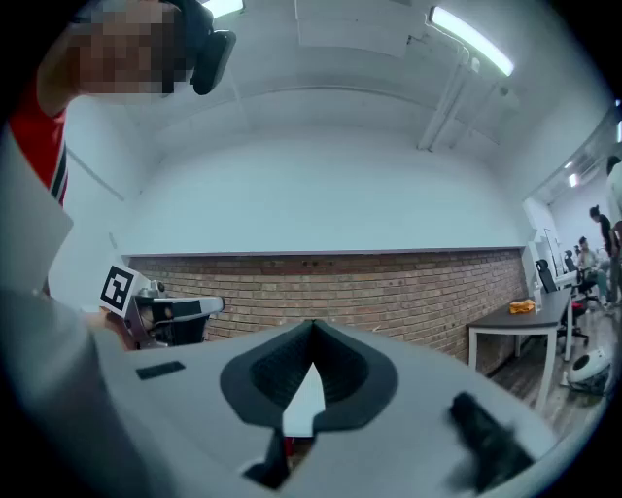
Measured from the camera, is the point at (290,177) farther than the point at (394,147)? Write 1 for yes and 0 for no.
0
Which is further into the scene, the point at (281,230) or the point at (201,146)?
the point at (201,146)
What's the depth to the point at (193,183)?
126 cm
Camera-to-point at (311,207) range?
110 cm
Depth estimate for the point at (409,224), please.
105 cm
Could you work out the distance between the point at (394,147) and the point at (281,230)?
165 cm
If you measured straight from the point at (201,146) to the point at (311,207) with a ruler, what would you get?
197 cm
